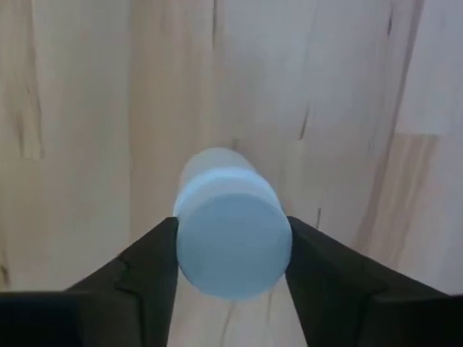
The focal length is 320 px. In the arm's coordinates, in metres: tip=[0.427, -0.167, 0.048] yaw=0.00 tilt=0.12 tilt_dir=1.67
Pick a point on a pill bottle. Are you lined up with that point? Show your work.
Pill bottle: at (233, 236)
Spot straight below the gripper: (232, 229)
Offset right in the picture ≈ 0.000 m
Offset up in the picture ≈ 0.005 m (measured parallel to the ground, though from here the point appears below the landing spot)
Picture right, in the arm's axes = (cos(yaw), sin(yaw)) = (cos(0.00), sin(0.00)) = (1.000, 0.000)
Picture up, in the arm's axes = (-sin(yaw), cos(yaw)) = (0.000, 1.000)
Move = offset right × picture right + offset up × picture up = 0.000 × (1.000, 0.000) + 0.005 × (0.000, 1.000) = (0.000, 0.005) m
Target = tip + move = (0.427, -0.167) + (0.000, 0.005) = (0.427, -0.162) m
Distance to move = √(0.000² + 0.005²) = 0.005 m
Lined up (within 0.02 m)? 0.005 < 0.02, so yes
